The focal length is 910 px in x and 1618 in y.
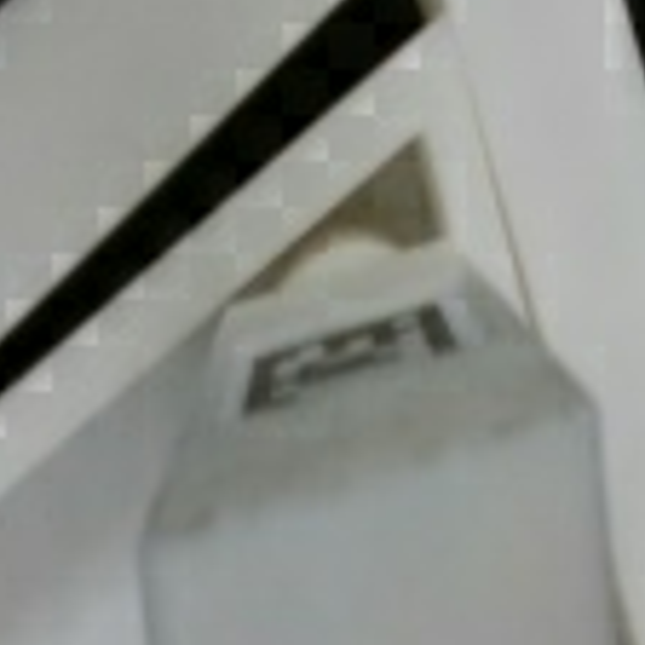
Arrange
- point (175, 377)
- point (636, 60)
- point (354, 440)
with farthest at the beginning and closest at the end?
point (175, 377), point (636, 60), point (354, 440)

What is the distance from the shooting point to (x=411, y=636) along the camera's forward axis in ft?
0.235

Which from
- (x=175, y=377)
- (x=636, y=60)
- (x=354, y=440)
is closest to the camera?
(x=354, y=440)

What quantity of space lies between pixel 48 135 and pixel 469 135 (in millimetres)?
56

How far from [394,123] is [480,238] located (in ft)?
0.048

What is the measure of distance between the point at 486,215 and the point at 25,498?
8.0 centimetres

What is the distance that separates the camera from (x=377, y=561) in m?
0.071

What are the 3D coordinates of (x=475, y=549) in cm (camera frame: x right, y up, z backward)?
(1.2, -1.0, -7.1)

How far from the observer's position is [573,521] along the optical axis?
0.071m

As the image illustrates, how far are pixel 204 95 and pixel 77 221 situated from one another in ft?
0.065

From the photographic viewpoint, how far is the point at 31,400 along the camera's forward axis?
12.4 centimetres

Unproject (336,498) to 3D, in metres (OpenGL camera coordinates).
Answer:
(0.001, -0.008, -0.071)

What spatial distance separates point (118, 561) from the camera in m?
0.151

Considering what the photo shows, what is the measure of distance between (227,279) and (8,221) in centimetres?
3.0

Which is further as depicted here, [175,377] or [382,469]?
[175,377]

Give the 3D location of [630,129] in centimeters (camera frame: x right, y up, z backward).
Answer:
(4.1, 1.4, -11.9)

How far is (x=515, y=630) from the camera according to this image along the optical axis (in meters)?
0.072

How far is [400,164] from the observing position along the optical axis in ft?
0.411

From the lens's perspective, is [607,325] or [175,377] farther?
[175,377]

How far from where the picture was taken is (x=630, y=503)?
0.123 m

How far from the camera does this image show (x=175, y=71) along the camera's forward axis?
0.121 metres

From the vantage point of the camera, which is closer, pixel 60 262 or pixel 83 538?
pixel 60 262
